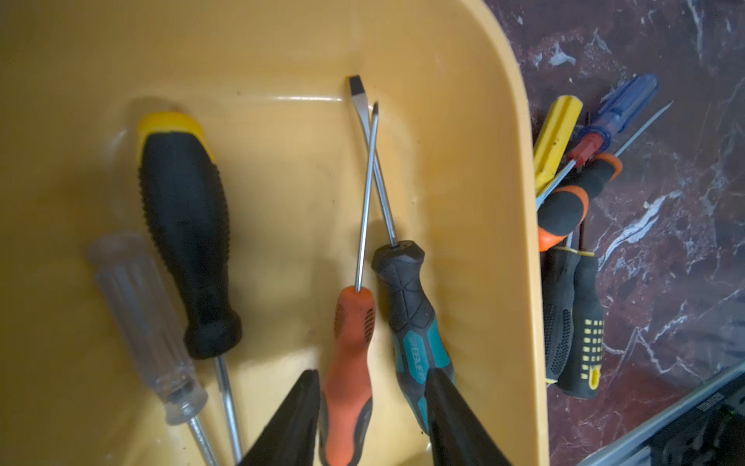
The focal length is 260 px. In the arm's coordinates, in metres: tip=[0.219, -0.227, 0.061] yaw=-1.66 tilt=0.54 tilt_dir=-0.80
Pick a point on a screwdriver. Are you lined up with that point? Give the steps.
Screwdriver: at (347, 389)
Spot straight below the gripper: (355, 353)
Error right in the picture ≈ -0.004 m
Error up in the picture ≈ -0.013 m
Picture right, in the arm's axes = (cos(yaw), sin(yaw)) = (cos(-1.66), sin(-1.66)) = (-0.089, -0.996)
Picture up, in the arm's axes = (-sin(yaw), cos(yaw)) = (0.996, -0.089)
Move = error right × picture right + error up × picture up = -0.004 × (-0.089, -0.996) + (-0.013) × (0.996, -0.089) = (-0.013, 0.005) m
Target = tip + move = (0.219, -0.227) + (-0.013, 0.005) = (0.206, -0.222) m
Length of the move = √((-0.013)² + 0.005²) = 0.014 m
Lined up (within 0.02 m)? 0.014 < 0.02, so yes
